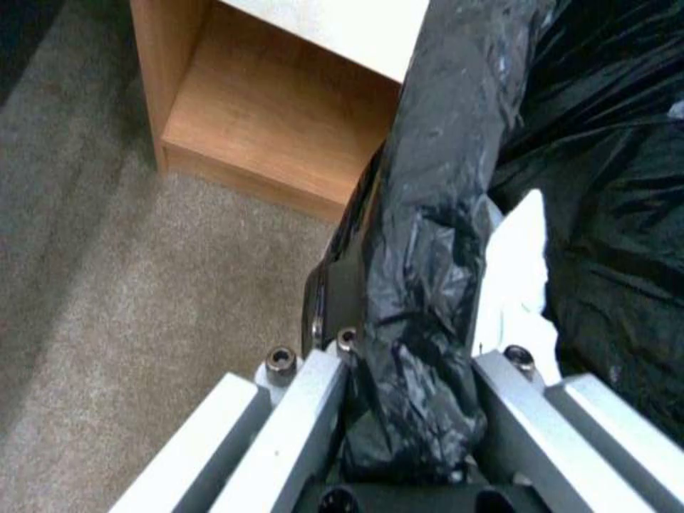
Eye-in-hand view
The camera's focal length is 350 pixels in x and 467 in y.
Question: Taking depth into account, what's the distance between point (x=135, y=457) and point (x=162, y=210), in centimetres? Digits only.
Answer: 27.1

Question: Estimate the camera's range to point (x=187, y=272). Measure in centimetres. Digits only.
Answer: 53.2

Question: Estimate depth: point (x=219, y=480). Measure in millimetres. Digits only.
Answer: 69

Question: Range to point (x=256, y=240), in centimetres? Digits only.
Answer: 58.5

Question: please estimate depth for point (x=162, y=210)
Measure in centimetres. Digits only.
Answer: 55.0

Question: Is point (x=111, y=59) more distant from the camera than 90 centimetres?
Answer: No.

